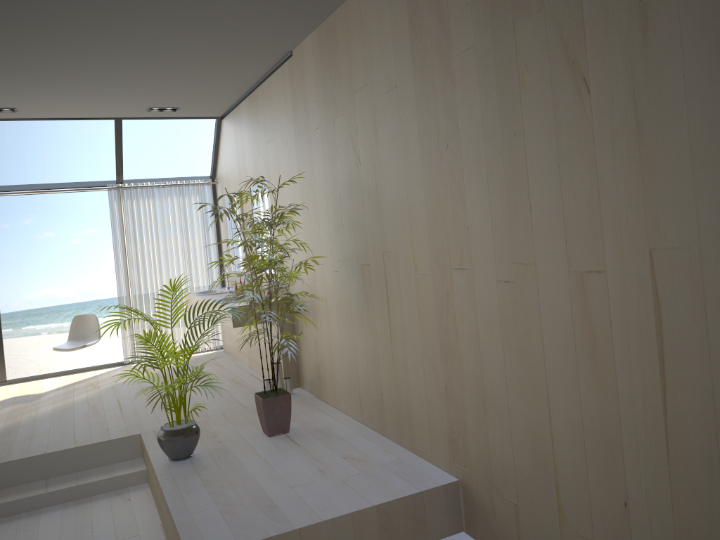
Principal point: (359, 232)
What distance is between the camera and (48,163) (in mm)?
16230

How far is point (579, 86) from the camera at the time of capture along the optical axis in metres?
2.22

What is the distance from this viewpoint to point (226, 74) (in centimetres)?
535

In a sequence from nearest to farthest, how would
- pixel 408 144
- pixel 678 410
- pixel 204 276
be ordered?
pixel 678 410, pixel 408 144, pixel 204 276

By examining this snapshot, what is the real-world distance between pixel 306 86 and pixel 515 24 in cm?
239

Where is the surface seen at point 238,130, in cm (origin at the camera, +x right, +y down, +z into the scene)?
(-128, -108, 656)

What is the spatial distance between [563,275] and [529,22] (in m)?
0.99

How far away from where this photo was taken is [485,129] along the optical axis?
274 centimetres

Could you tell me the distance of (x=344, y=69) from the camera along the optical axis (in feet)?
13.2

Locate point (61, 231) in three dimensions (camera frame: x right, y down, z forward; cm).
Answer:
(-782, -3, 1630)

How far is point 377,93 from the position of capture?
3632 mm

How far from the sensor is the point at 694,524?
1.95 metres

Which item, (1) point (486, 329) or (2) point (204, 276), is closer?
(1) point (486, 329)

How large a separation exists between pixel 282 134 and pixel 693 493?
4.07 meters

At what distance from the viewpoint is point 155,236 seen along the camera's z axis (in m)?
7.36

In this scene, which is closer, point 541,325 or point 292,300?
point 541,325

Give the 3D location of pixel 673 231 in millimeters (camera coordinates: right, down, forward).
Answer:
(970, -3, 1928)

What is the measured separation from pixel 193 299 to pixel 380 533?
438cm

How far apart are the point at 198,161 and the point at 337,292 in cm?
1383

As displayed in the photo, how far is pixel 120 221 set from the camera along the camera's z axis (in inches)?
283

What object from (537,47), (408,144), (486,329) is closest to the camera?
(537,47)

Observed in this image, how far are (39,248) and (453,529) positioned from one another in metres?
15.6

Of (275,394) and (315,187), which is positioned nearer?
(275,394)
